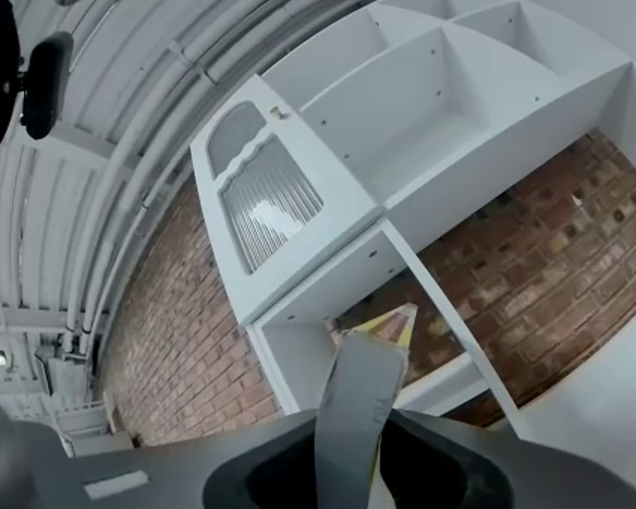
(1) How far is the surface at column 358, row 104 to the brick wall at column 557, row 253?
Solution: 599 mm.
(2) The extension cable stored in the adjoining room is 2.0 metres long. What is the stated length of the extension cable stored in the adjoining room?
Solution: 2.0 metres
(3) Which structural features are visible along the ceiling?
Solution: Pipes, beams and panels
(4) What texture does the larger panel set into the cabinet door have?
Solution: Ribbed, with parallel lines
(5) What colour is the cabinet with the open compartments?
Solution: The cabinet is white.
